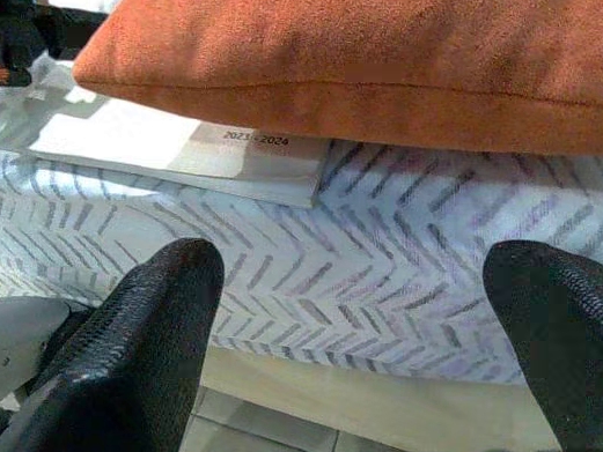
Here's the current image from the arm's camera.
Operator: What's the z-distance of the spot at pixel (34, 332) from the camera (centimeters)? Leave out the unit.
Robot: 35.7
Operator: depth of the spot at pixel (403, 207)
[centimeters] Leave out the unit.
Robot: 22.3
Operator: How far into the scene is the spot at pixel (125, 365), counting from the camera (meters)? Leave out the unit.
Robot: 0.060
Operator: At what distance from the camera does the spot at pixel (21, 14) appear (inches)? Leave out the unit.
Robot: 10.0
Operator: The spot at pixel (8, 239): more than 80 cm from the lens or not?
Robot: No.
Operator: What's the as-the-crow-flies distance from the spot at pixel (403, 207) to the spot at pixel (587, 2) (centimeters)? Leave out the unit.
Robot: 11.4
